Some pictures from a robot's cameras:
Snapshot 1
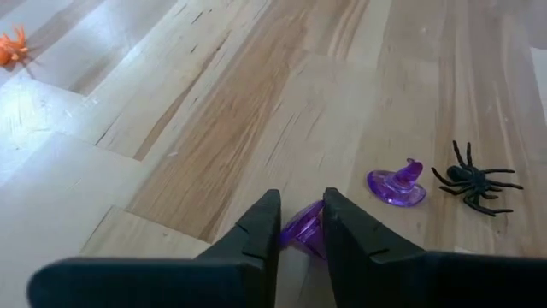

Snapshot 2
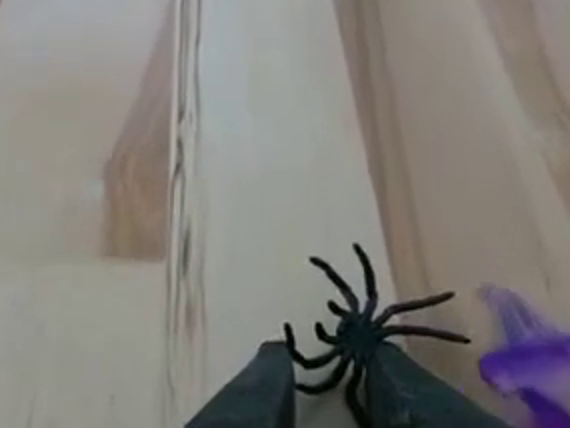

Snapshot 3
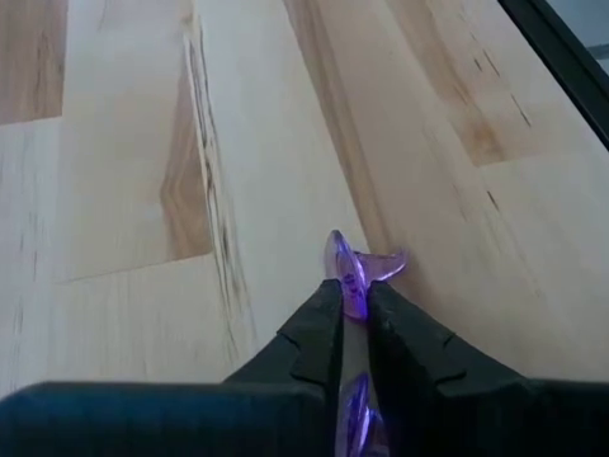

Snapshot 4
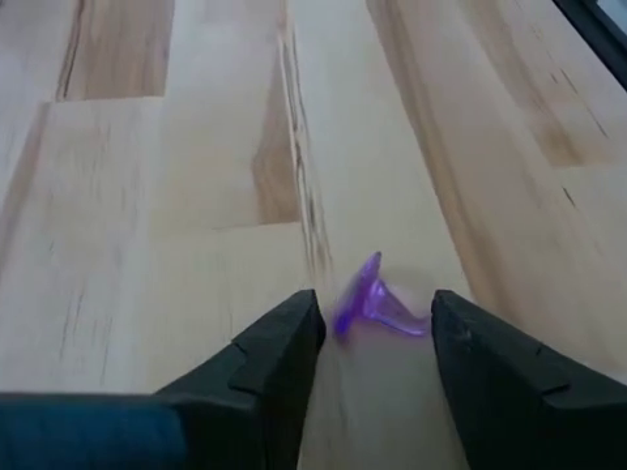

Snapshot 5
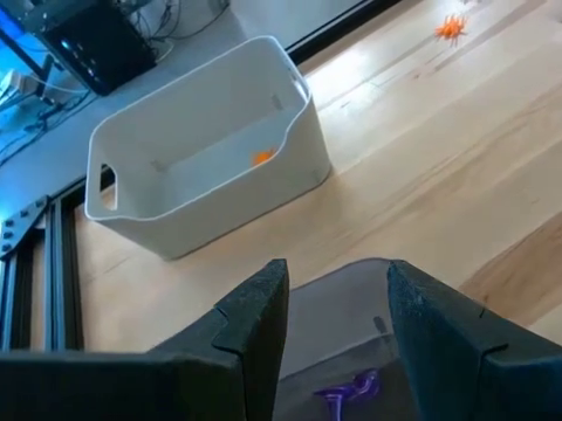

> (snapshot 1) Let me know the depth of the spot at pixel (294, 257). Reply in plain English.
Looks like 10.2 centimetres.
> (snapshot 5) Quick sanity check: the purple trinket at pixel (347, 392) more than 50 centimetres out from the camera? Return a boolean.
false
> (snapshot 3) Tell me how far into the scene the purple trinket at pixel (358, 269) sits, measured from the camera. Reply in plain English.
Roughly 11.3 centimetres.
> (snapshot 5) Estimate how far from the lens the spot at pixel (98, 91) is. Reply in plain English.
280.3 centimetres or so.
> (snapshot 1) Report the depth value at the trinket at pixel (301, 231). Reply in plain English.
The trinket at pixel (301, 231) sits about 10.2 centimetres away.
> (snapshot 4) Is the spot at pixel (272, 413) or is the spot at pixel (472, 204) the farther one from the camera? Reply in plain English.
The spot at pixel (472, 204) is the more distant one.
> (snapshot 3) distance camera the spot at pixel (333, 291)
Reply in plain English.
I'd estimate 9.7 centimetres.
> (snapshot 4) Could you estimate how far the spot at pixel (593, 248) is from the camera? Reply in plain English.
11.4 centimetres, roughly.
